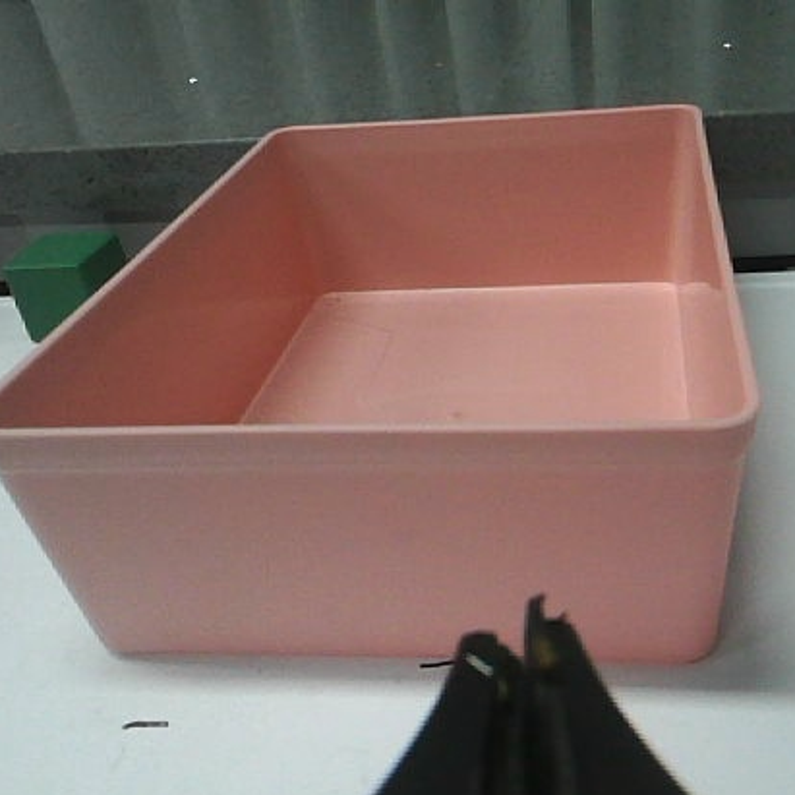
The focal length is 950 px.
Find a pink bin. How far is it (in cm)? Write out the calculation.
Position in the image: (374, 521)
Opposite edges: (0, 384), (755, 384)
Apparent size = 755 - 0 = 755 px
True size ≈ 23.8 cm
Depth = focal length * true size / apparent size = 950 * 23.8 / 755 = 29.9 cm
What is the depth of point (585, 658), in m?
0.102
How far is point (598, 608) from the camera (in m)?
0.306
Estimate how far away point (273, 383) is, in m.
0.503
